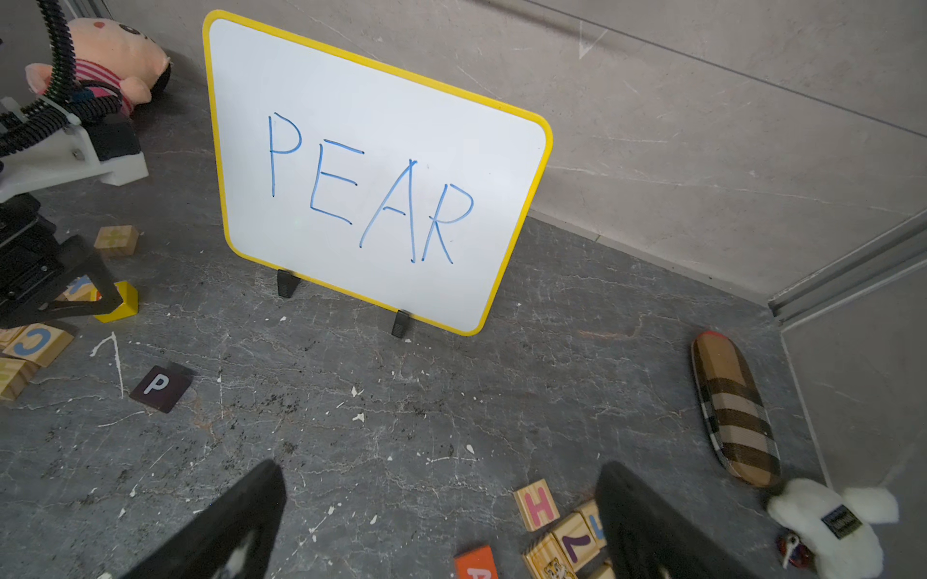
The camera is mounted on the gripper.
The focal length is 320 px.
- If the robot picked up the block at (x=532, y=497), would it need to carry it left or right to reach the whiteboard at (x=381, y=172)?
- Left
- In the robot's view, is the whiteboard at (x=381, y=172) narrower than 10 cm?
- No
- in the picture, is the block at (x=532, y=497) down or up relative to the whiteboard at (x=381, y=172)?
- Down
